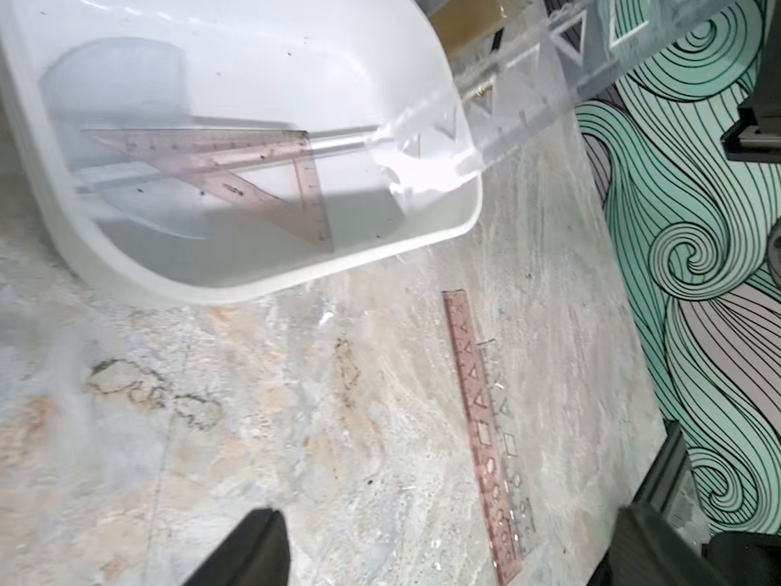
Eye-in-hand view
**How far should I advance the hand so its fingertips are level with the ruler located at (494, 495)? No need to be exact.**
19cm

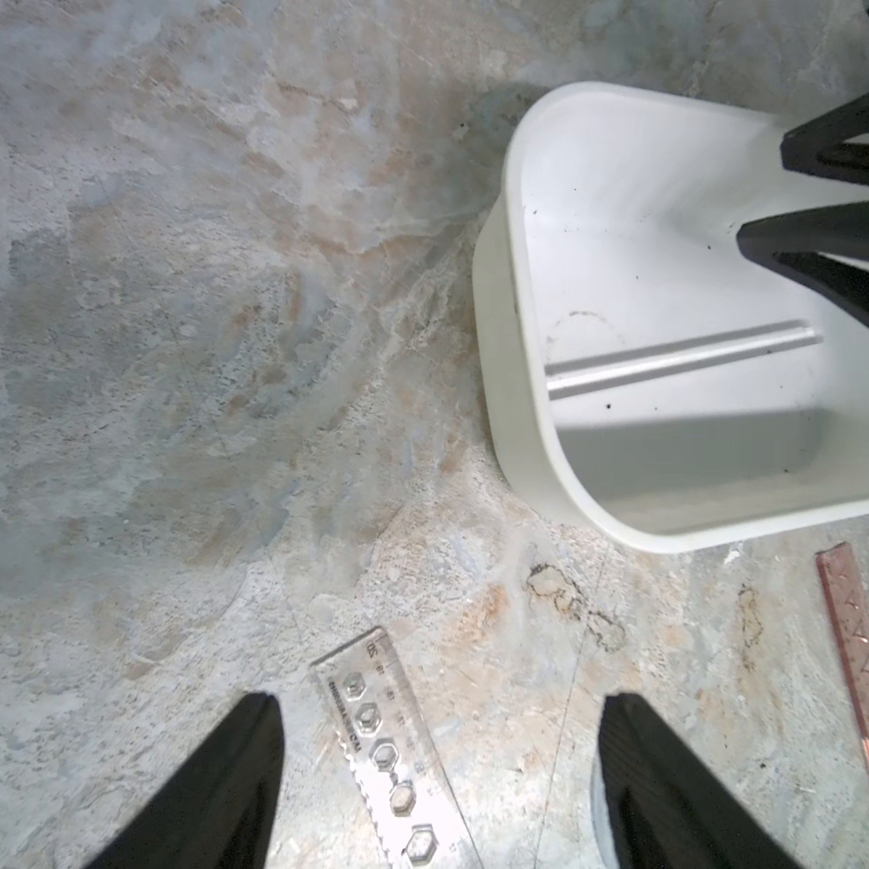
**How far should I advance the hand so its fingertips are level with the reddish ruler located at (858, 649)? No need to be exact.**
13cm

